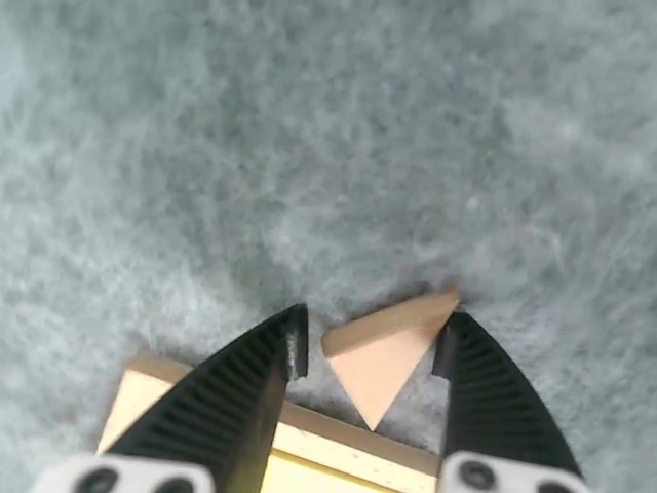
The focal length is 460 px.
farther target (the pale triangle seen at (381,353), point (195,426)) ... pale triangle seen at (381,353)
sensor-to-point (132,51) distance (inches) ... 4
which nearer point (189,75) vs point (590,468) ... point (189,75)
